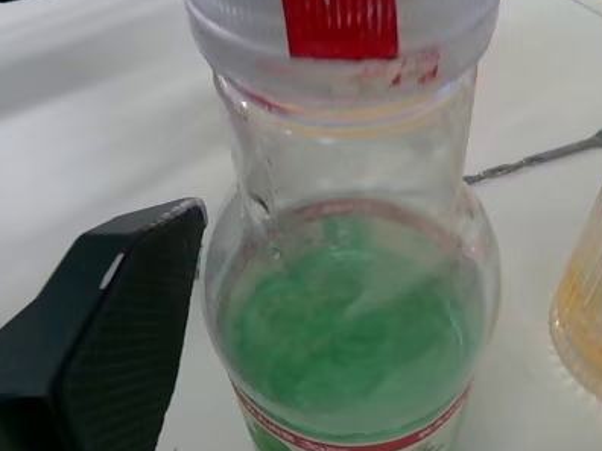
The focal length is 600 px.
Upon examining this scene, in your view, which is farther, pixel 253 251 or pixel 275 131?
pixel 253 251

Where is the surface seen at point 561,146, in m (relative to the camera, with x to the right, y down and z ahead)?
(0.130, -0.039, 0.287)

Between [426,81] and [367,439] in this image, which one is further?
[367,439]

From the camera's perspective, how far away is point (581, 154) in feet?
0.930

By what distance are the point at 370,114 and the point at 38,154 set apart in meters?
0.282

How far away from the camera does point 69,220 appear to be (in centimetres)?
28.3

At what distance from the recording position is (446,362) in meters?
0.118

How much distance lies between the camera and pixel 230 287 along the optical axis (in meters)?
0.123

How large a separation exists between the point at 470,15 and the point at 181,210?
0.056 metres

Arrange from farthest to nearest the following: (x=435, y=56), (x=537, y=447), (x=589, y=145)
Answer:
(x=589, y=145), (x=537, y=447), (x=435, y=56)

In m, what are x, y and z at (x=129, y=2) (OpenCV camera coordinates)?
(-0.114, -0.150, 0.398)

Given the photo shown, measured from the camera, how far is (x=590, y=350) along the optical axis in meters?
0.204

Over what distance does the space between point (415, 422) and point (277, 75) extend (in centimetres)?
8.2

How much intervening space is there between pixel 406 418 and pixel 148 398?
5.8 cm

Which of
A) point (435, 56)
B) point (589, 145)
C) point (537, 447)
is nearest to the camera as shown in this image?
point (435, 56)

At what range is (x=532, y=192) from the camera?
0.887 feet

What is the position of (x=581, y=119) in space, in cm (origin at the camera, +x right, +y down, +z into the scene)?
(14.9, -5.6, 30.2)

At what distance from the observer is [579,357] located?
0.695ft

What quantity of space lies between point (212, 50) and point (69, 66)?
12.76 inches

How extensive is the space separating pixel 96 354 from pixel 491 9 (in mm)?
56

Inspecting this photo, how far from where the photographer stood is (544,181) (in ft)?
0.898

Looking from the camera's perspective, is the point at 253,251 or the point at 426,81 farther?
the point at 253,251

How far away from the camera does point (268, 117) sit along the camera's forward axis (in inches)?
2.88
